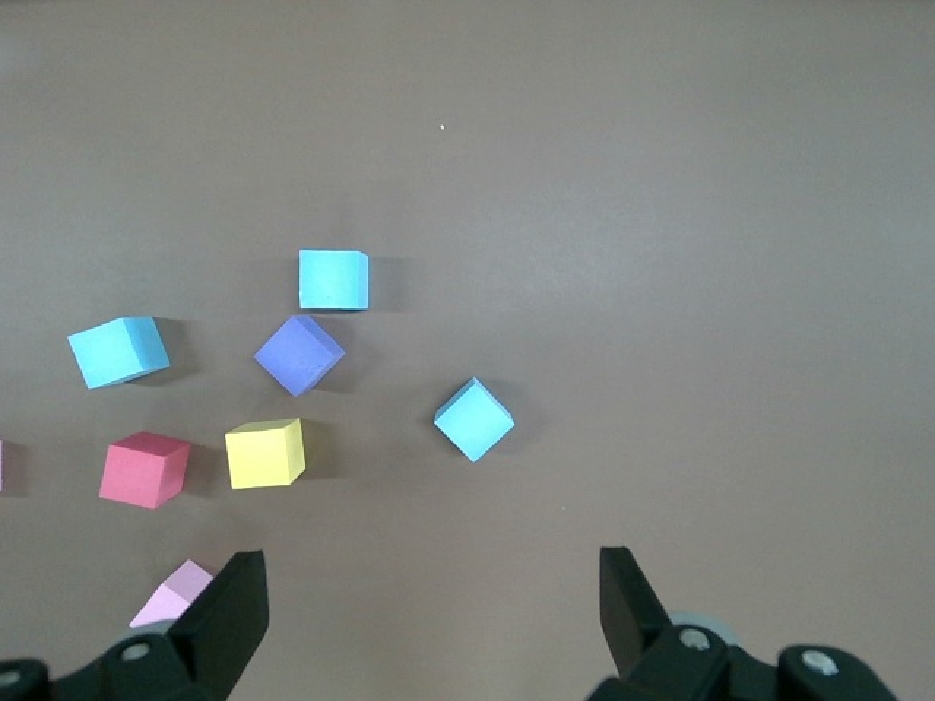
The gripper's remaining advance to be level with the blue block near x=472, y=416 is four hundred twenty-one millimetres.
To line up with the blue block near x=472, y=416, the gripper must shift right.
